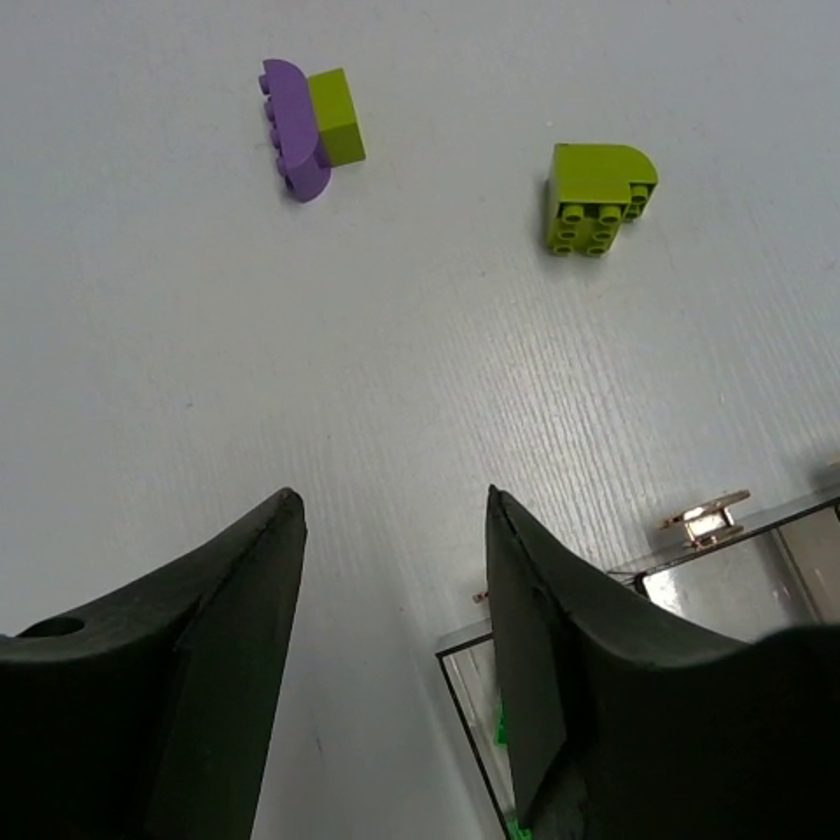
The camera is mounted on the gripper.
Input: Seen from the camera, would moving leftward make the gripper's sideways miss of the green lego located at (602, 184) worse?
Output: yes
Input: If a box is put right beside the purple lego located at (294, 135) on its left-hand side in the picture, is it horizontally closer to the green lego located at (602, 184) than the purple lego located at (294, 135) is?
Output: no
